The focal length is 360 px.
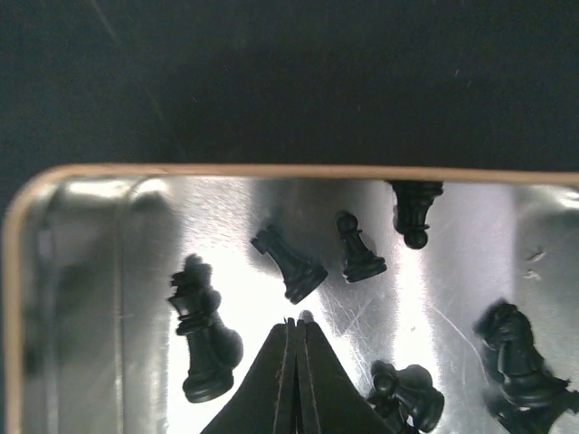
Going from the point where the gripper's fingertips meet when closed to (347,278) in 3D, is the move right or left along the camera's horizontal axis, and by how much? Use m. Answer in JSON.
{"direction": "right", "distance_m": 0.019}

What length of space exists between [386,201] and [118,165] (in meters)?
0.092

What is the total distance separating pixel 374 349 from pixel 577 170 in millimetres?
101

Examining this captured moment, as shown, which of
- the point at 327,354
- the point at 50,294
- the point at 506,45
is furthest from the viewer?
the point at 506,45

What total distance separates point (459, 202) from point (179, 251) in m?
0.108

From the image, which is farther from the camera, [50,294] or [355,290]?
[355,290]

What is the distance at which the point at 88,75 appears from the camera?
0.140 metres

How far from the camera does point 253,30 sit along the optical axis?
0.135m

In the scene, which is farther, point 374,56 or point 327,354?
point 374,56

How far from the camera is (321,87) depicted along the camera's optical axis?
13.4cm

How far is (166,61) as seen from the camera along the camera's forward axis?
0.452ft

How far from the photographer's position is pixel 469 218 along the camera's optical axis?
13.0 cm

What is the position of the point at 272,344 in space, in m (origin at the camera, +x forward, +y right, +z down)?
(0.077, -0.003, 0.027)

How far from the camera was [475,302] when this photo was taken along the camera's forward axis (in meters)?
0.133

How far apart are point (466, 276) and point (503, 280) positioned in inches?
0.54

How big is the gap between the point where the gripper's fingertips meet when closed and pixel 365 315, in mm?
49

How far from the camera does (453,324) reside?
134 millimetres

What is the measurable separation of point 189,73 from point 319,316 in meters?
0.107

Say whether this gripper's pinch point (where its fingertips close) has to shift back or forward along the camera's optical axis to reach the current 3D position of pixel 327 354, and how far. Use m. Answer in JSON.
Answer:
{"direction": "back", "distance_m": 0.024}

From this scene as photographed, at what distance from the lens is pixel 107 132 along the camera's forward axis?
14.1cm

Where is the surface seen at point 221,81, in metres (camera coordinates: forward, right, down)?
(0.137, -0.025, -0.053)

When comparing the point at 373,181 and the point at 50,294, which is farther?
the point at 373,181

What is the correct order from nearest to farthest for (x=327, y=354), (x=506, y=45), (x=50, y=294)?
(x=327, y=354)
(x=50, y=294)
(x=506, y=45)

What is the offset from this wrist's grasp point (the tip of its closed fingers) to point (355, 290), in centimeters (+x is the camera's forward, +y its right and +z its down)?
(4.0, 2.4, -0.5)

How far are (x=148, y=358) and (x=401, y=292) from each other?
10.4cm

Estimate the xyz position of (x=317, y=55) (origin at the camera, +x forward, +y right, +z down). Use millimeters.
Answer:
(134, 12, -62)

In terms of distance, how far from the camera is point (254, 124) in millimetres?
137
